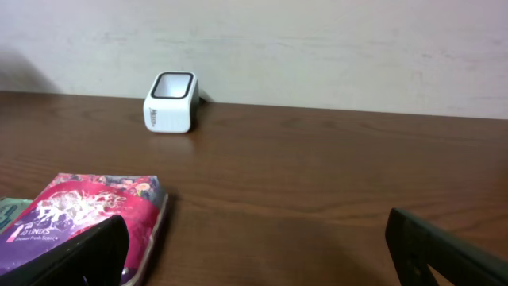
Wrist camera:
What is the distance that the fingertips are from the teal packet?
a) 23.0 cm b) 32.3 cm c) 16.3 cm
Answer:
b
